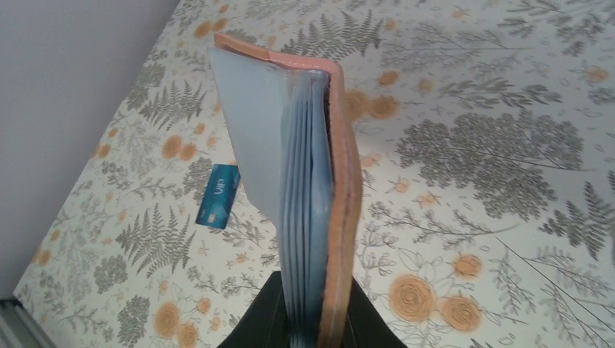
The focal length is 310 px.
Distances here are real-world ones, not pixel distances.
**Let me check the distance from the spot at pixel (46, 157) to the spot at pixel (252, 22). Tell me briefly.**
Around 44.2 cm.

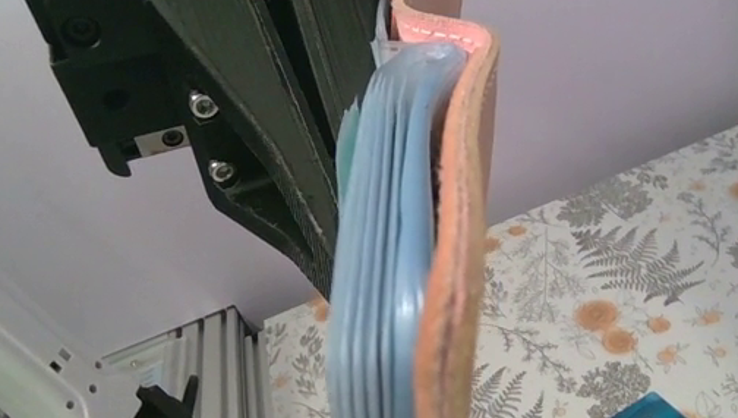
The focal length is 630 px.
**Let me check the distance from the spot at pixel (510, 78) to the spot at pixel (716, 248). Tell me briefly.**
Around 28.8 cm.

